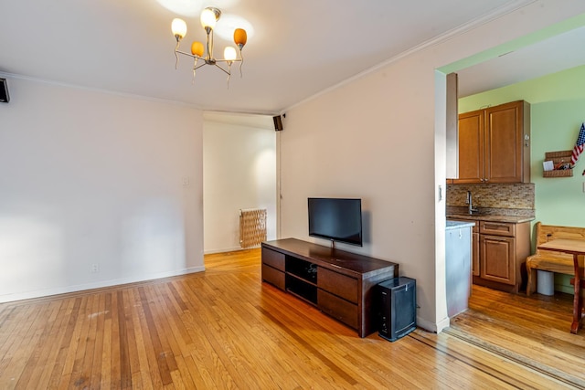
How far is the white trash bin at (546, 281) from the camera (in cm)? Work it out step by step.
Opposite edges: (545, 270), (545, 295)
Real span ~ 29.4 cm
Span in pixels = 295 - 270 = 25 px
Focal length ~ 280 px
Distance = focal length * real span / span in pixels = 280 * 29.4 / 25 = 329.3 cm
